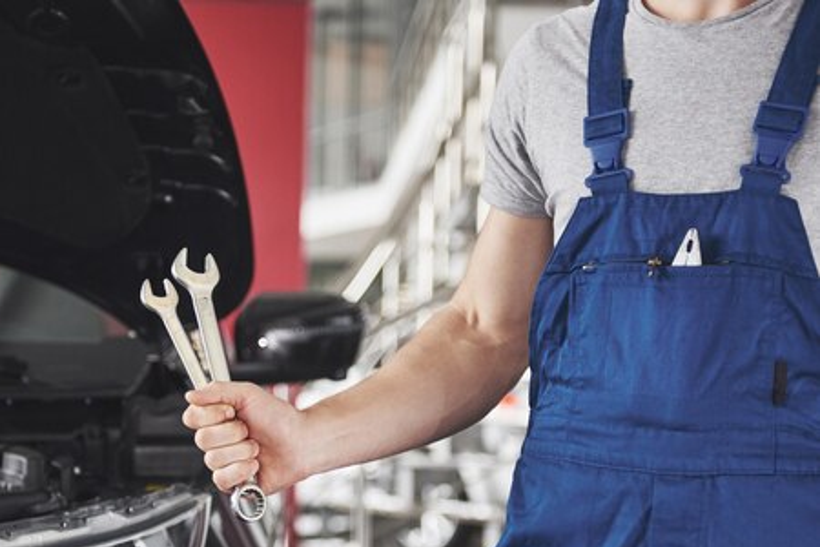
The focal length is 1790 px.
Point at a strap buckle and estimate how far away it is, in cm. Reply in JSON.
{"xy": [775, 139], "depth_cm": 183.2}
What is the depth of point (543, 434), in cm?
192.5
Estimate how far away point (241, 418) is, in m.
1.909
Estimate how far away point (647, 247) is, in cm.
186.4
